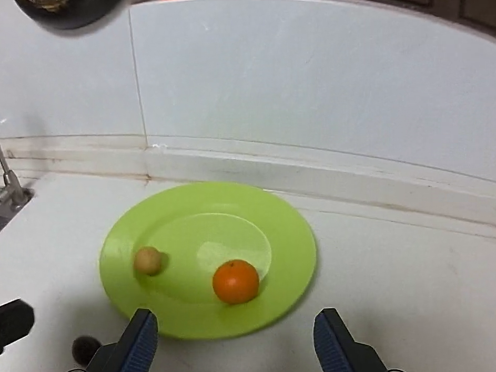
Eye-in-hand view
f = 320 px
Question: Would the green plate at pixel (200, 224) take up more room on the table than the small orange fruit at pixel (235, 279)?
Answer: Yes.

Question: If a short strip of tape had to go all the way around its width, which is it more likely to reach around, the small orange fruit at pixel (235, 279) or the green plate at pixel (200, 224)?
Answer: The small orange fruit.

